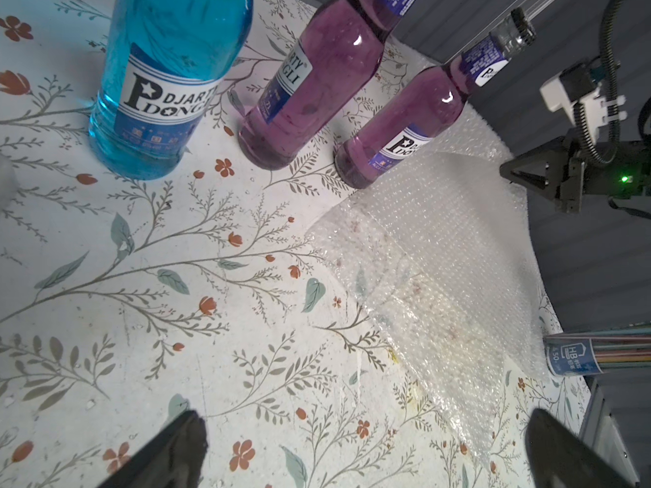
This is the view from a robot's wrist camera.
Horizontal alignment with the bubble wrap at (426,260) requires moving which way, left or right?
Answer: right
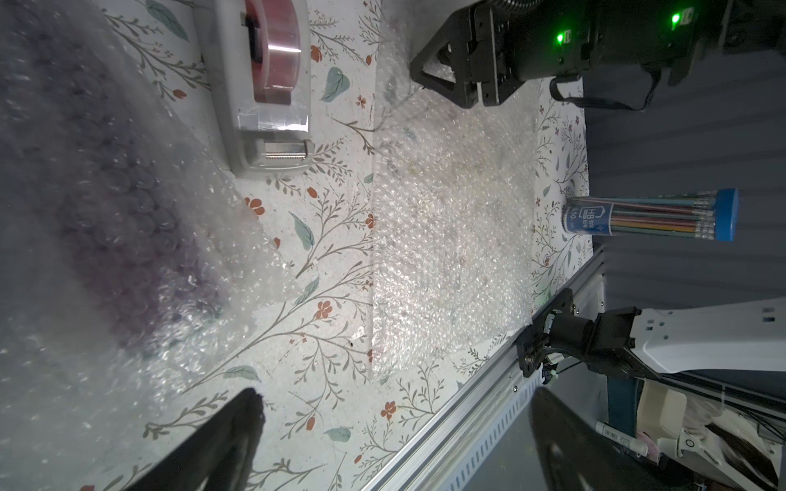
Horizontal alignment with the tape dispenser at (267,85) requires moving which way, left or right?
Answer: left
